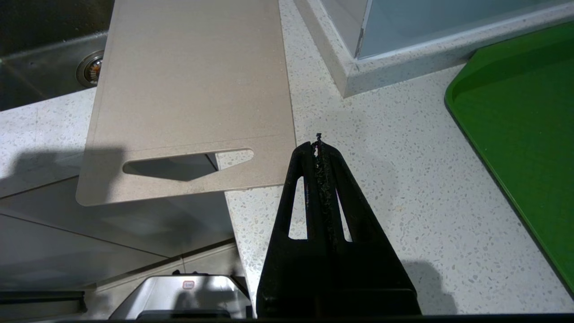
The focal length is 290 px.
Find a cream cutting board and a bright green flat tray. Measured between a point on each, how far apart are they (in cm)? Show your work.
Cream cutting board: at (188, 90), depth ≈ 38.5 cm
Bright green flat tray: at (520, 112), depth ≈ 36.7 cm
Offset across the image ≈ 43.1 cm
Depth offset = 38.5 − 36.7 = 1.8 cm
Straight-line distance = √(offset across the image² + depth offset²) = √(43.1² + 1.8²) = 43.1 cm
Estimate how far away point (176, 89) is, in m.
0.39
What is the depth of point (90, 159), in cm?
34.7
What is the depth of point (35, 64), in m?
0.67
